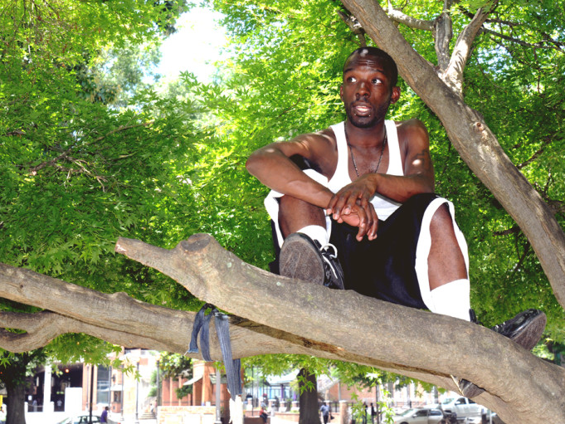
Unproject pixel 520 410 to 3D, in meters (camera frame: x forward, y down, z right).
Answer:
(2.98, 0.94, 1.13)

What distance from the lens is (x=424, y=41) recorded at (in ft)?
32.2

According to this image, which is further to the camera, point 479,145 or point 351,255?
point 479,145

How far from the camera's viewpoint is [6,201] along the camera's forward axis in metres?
6.33

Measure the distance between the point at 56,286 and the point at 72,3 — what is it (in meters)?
6.64

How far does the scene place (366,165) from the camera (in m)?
3.45

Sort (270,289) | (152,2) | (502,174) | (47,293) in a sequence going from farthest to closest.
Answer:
(152,2)
(502,174)
(47,293)
(270,289)

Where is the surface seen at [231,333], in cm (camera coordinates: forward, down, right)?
(456, 88, -37)

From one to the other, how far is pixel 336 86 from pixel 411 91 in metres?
1.63

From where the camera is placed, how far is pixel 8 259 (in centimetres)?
652

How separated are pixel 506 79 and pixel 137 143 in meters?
5.97

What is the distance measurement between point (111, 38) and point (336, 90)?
3390mm

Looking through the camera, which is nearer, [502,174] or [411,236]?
[411,236]

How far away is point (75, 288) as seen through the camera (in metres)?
4.42

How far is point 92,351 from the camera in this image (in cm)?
940

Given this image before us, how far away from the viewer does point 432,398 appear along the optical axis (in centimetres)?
5097

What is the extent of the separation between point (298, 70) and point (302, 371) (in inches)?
260

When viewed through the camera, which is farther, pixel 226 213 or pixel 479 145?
pixel 226 213

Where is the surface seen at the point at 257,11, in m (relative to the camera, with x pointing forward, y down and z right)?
(11.74, -3.75, -0.46)

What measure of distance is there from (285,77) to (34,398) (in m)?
43.1

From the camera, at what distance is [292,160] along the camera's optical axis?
124 inches

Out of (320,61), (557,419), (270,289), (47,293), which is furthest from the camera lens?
(320,61)

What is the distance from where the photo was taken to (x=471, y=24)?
299 inches
